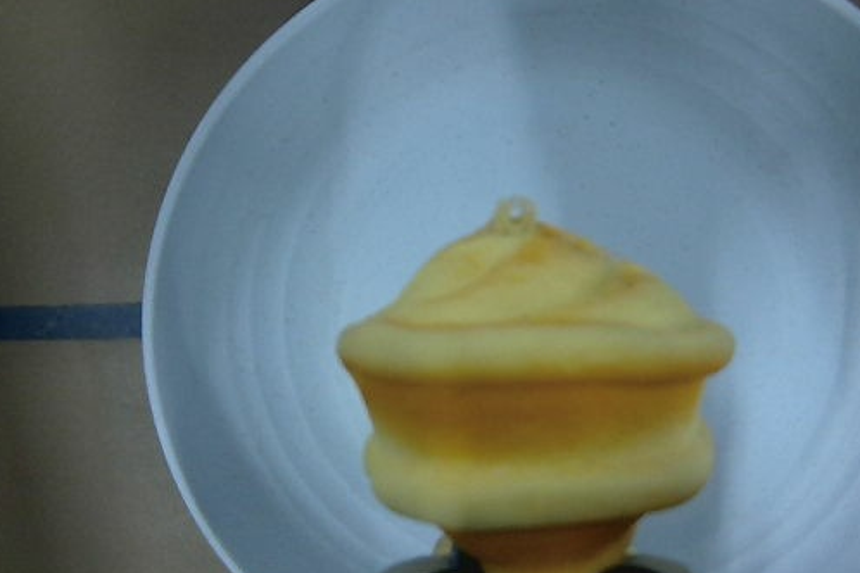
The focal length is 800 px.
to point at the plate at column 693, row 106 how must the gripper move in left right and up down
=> Right 44 mm, up 84 mm
